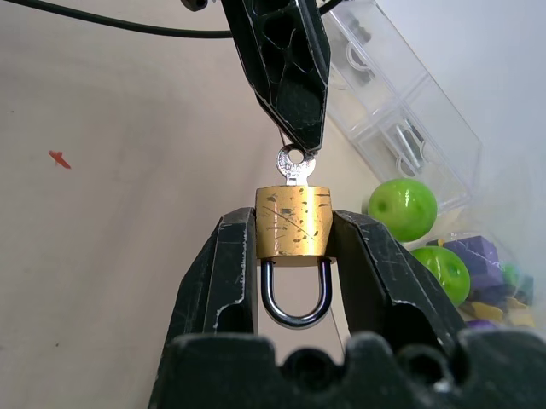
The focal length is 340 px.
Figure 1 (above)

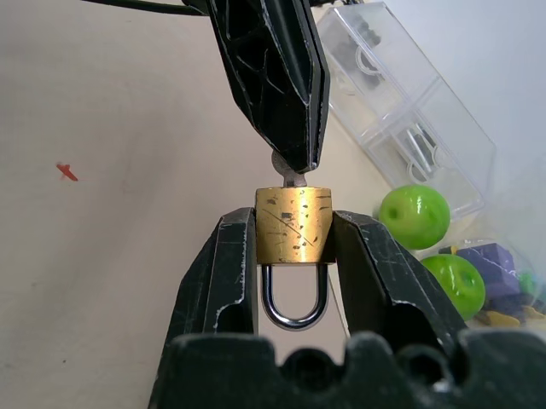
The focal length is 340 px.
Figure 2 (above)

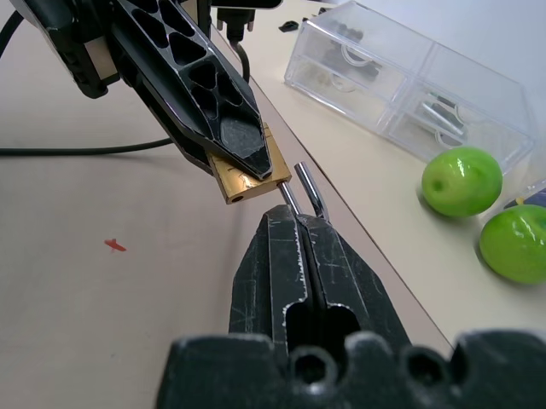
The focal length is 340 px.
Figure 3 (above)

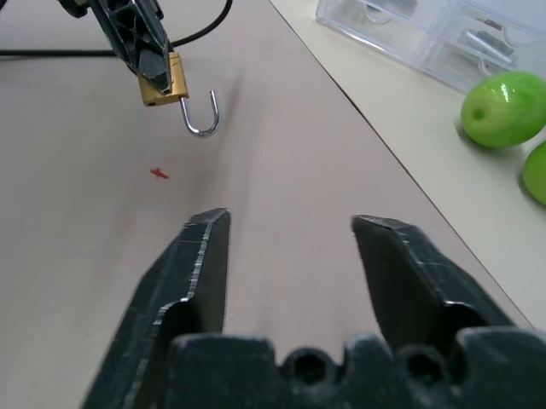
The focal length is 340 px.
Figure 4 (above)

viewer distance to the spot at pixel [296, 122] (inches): 12.8
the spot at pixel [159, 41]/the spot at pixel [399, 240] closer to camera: spot at pixel [399, 240]
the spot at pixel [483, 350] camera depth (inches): 2.3
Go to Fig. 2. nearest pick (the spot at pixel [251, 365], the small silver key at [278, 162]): spot at pixel [251, 365]
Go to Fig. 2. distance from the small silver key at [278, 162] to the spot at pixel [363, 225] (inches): 1.7
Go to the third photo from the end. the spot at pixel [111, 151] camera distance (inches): 9.5
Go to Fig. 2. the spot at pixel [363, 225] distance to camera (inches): 3.3
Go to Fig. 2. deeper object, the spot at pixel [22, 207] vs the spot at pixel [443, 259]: spot at pixel [443, 259]
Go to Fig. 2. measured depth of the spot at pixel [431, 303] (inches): 2.5
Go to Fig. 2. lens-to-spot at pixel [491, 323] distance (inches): 16.3
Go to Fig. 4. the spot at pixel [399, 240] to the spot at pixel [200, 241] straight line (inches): 1.7
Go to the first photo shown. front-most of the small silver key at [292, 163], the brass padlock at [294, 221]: brass padlock
